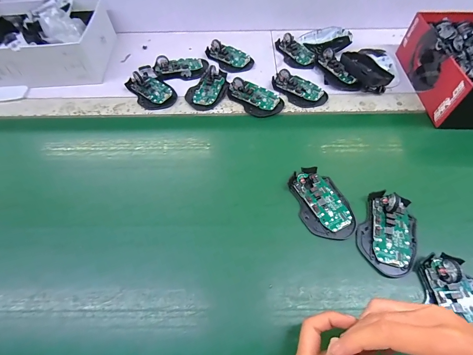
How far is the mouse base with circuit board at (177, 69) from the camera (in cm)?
54.8
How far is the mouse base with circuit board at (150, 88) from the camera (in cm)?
51.5
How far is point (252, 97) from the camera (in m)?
0.478
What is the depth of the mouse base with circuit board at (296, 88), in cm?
50.8
